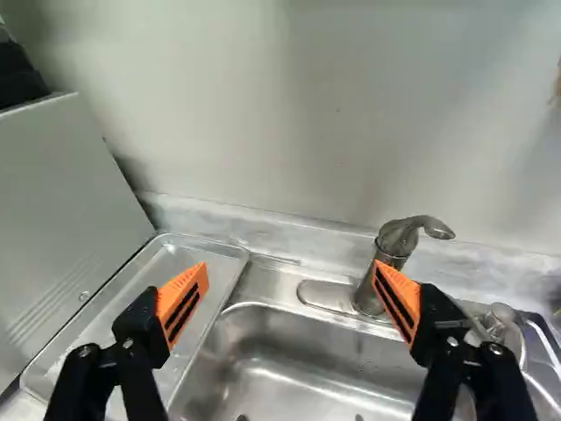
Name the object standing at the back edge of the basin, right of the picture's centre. It is a metal faucet with a lever handle on top.
how far away is the spot near (x=130, y=293) from the camera in this shot
(Unit: cm) The depth is 40.7 cm.
Between the spot at pixel (x=145, y=382) and the spot at pixel (x=283, y=361), which is further from where the shot was taken? My answer is the spot at pixel (x=283, y=361).
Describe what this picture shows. A two-fingered gripper with orange and black tips is held over a stainless steel sink with a faucet, next to a shallow tray and a grey panel against a pale wall.
Between the spot at pixel (x=134, y=233) and the spot at pixel (x=295, y=63), what's closest to the camera? The spot at pixel (x=295, y=63), I think.
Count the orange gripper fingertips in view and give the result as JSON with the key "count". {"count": 2}
I want the one farther from the camera, the spot at pixel (x=475, y=160) or the spot at pixel (x=183, y=160). The spot at pixel (x=183, y=160) is the more distant one.
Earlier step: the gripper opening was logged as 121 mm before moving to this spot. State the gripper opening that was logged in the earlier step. 121 mm
